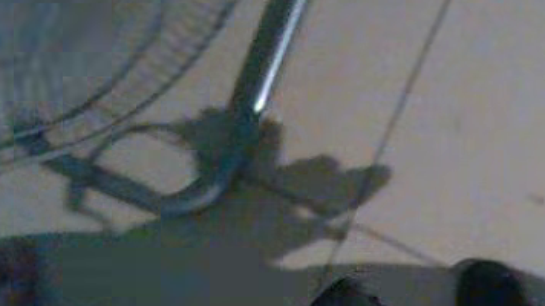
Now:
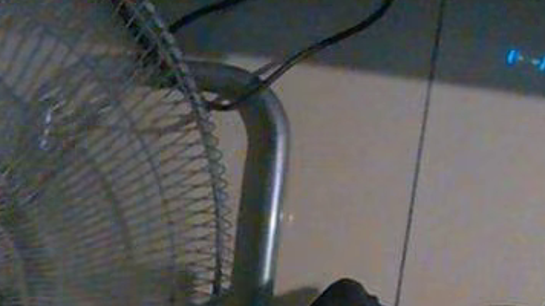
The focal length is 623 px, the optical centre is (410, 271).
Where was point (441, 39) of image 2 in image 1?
out of view
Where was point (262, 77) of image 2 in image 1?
out of view
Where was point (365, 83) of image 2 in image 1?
out of view
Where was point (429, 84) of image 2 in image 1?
out of view
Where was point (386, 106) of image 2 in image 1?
out of view
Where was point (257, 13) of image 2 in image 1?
out of view
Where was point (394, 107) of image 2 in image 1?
out of view
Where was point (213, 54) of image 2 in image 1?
out of view
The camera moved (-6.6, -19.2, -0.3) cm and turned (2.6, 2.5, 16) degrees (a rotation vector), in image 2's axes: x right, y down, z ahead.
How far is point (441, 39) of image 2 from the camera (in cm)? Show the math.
In image 1: out of view, so can't triangulate
Depth by eye ≈ 59.9 cm
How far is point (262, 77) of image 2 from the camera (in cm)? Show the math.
In image 1: out of view, so can't triangulate
Depth by eye ≈ 59.1 cm
